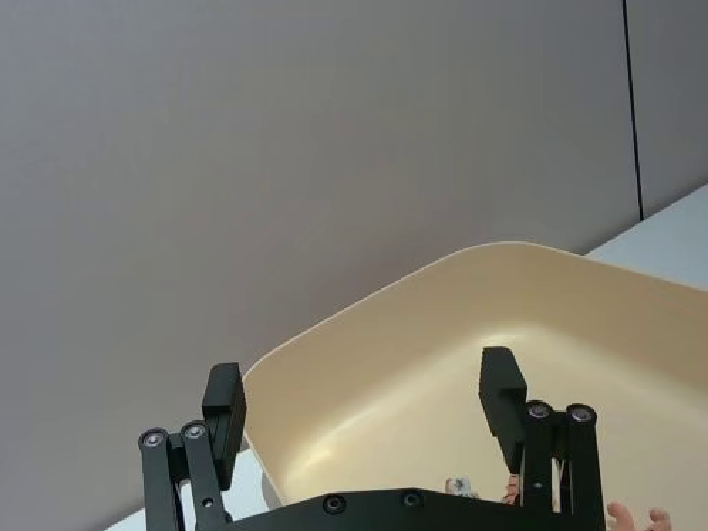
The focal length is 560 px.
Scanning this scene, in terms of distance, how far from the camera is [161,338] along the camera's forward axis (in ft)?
1.225

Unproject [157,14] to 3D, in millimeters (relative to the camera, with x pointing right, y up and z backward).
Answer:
(-115, 147, -321)

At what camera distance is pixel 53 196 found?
1.052 ft

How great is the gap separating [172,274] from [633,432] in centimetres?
30.1

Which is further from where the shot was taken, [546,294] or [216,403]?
[546,294]

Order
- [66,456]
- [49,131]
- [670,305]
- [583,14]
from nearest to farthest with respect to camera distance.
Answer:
[49,131]
[670,305]
[66,456]
[583,14]

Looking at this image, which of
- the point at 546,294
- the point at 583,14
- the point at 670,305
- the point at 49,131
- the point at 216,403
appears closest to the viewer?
the point at 216,403

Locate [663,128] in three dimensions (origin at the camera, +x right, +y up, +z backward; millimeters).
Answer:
(301, 134, -551)

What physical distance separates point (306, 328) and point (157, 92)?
0.196m

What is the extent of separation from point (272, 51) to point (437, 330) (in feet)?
0.777

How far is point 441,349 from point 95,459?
0.856 ft

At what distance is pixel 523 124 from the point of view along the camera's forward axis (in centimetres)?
47.0

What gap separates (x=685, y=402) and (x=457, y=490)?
158 mm

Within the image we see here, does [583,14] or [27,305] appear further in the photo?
[583,14]

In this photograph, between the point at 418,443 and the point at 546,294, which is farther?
the point at 546,294

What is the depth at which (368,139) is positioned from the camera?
16.03 inches

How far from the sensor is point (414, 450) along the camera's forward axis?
369 millimetres

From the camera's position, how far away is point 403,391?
422 mm

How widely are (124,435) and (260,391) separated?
10.1 cm

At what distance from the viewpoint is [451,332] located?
17.55 inches

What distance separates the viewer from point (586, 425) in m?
0.153

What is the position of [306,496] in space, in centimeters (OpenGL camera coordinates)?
(-3.0, -14.7, -35.5)

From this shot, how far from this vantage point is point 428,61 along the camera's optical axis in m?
0.413
